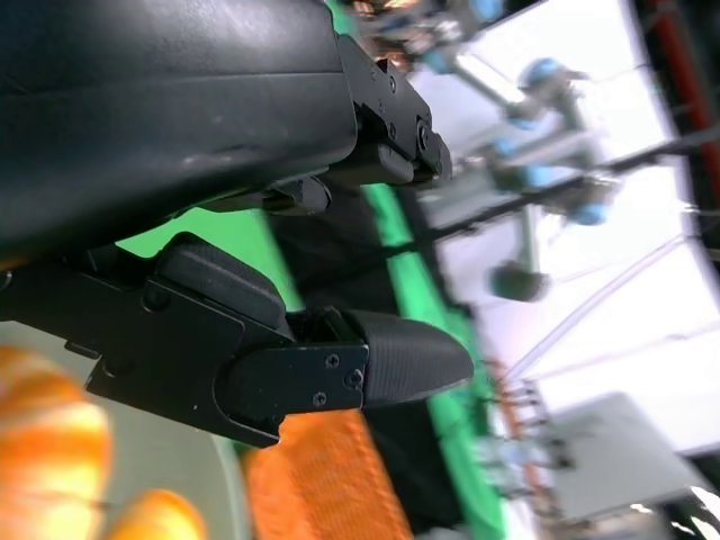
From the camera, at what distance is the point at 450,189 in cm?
162.1

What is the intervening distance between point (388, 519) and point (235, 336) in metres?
0.436

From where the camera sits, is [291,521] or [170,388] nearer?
[170,388]

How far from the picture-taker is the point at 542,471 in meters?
1.354

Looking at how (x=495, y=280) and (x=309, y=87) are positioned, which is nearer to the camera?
(x=309, y=87)

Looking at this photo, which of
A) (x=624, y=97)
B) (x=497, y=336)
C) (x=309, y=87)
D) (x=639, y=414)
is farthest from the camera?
(x=497, y=336)

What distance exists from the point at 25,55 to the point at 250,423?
60 mm

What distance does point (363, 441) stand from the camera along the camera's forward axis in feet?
1.445

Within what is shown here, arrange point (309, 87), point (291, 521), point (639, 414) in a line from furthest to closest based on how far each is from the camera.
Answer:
point (639, 414), point (291, 521), point (309, 87)

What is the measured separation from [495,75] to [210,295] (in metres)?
1.558

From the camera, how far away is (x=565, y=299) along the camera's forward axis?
1.955 metres

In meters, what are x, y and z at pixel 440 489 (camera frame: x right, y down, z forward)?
(0.155, 0.464, 0.928)

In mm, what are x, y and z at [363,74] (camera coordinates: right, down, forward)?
(-1, -39, 88)

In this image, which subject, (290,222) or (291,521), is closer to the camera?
(291,521)

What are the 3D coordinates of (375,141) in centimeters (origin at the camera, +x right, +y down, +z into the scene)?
(0.2, -2.8, 9.6)

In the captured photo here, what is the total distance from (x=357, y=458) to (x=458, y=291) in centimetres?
160.6

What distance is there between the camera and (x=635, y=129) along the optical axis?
1672 millimetres

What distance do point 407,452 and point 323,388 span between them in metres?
0.923

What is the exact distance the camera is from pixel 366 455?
438 mm

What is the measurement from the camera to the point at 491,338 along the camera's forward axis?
2.058 metres

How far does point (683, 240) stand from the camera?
179.1cm

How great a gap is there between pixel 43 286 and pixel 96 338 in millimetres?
10

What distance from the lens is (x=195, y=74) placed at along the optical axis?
54mm
